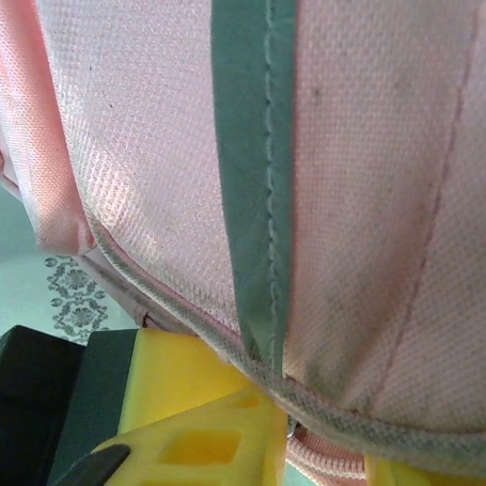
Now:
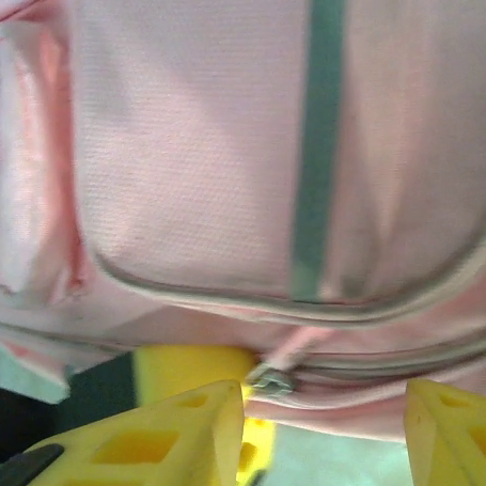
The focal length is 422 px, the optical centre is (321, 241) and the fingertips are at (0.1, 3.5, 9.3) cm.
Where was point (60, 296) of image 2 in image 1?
[85, 248]
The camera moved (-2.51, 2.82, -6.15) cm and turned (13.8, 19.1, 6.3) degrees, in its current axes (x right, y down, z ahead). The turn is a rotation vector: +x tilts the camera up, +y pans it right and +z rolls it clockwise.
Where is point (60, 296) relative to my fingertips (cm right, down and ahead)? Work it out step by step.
Match in image 1: (85, 248)
Lens distortion: small
With the camera's turn undone = (85, 248) rotated by (-13.8, -19.1, -6.3) degrees = (-164, 419)
Disparity in x = -164 - 60 = -224 px
Pixels from centre = -164 - 321 = -485 px
Depth = (focal length * move right - pixels from centre * move ahead) / disparity = (422 * (-2.51) - (-485) * (-6.15)) / (-224) = (-1059.22 - 2982.75) / (-224) = -4041.97 / (-224) = 18.0 cm
Right of the camera ~ -11.3 cm
Down from the camera ~ 2.4 cm
Offset = (right, down, depth) - fingertips = (-11.3, 2.4, 18.0) - (0.1, 3.5, 9.3) = (-11.4, -1.1, 8.7) cm
Between the fingers? no
